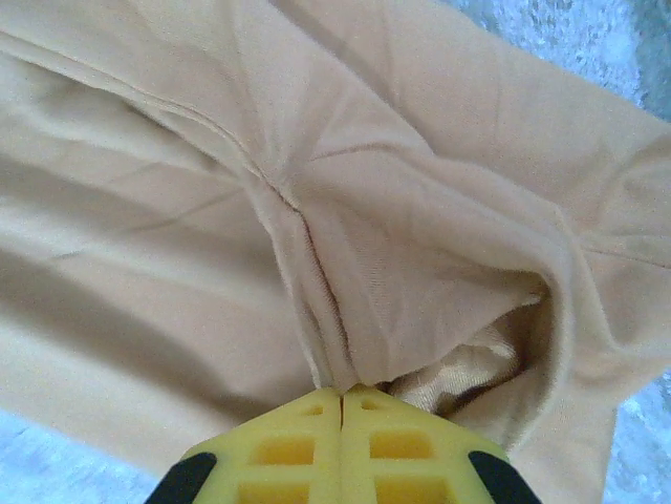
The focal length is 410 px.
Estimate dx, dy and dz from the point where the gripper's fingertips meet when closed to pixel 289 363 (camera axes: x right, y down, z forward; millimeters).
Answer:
(-17, 2, 46)

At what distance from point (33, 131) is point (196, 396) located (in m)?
0.094

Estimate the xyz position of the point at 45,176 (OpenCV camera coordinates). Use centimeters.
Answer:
(-8.9, -2.3, 12.3)

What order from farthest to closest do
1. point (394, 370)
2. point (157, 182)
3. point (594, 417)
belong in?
point (594, 417)
point (157, 182)
point (394, 370)

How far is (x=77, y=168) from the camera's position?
0.408 feet

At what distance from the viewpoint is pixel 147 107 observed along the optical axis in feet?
0.390

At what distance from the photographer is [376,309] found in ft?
0.364

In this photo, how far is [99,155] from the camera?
124mm

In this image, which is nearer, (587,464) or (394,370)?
(394,370)

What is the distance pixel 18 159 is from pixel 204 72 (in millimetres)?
63

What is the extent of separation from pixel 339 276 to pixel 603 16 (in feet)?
0.439

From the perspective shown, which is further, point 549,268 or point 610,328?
point 610,328

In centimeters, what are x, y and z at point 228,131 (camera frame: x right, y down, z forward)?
(-3.1, -3.4, 11.7)

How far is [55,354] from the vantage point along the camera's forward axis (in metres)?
0.124

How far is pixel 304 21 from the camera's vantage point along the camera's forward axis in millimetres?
125

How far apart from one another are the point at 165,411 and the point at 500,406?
0.340 feet

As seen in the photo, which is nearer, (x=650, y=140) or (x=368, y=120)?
(x=368, y=120)

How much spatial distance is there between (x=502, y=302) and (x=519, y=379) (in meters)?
0.024

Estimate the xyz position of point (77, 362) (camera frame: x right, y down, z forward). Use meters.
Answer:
(-0.080, 0.034, 0.125)

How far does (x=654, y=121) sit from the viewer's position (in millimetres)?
142

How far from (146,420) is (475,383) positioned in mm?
104

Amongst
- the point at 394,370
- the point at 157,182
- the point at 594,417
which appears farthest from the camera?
the point at 594,417

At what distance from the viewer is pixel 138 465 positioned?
0.456ft

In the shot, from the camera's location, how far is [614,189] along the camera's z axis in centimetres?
13.9

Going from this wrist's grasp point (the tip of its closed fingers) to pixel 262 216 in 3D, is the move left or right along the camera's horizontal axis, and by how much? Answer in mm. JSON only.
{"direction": "left", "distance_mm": 23}

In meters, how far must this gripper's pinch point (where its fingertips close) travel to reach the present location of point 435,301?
0.041

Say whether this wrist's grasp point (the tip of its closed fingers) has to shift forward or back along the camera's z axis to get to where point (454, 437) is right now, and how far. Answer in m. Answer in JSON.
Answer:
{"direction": "back", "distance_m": 0.026}
